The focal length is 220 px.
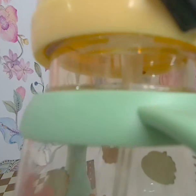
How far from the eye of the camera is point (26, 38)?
691 mm

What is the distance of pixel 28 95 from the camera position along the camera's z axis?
28.31 inches

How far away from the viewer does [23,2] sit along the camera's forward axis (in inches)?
26.65

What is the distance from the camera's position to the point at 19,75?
0.69 meters

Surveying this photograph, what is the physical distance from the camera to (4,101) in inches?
25.80
